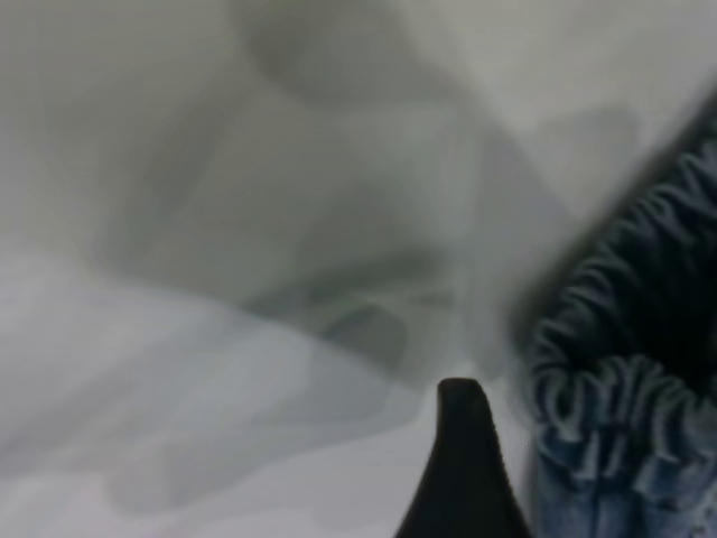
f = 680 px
What is the depth value of the surface at <534, 270>? Use a full sentence. The surface at <534, 270> has a depth from the camera of 0.128 metres.
Distance between the surface at <652, 421> and the surface at <11, 379> please
Use a full sentence. Between the surface at <652, 421> and the surface at <11, 379>, the distance is 0.100 metres.
how far between the surface at <49, 192> and the surface at <534, 270>
Use a full sentence. The surface at <49, 192> and the surface at <534, 270> are 0.083 metres apart.
Which lies at a shorter distance from the camera: the surface at <652, 421> or the surface at <11, 379>? Use a full sentence. Depth-wise, of the surface at <652, 421> and the surface at <11, 379>, the nearer is the surface at <11, 379>.
What is the range offset of the surface at <595, 112> behind the surface at <49, 192>? Use a full sentence. The difference in camera distance, the surface at <595, 112> minus the surface at <49, 192>, is 0.033 metres.
How far does the camera sit from the surface at <77, 268>? Use a full sentence. In this image, the depth of the surface at <77, 268> is roughly 0.088 metres.
How distant is the surface at <266, 225> from the surface at <595, 112>? Use a full sentence. The vector from the surface at <595, 112> to the surface at <266, 225> has a length of 0.058 metres.
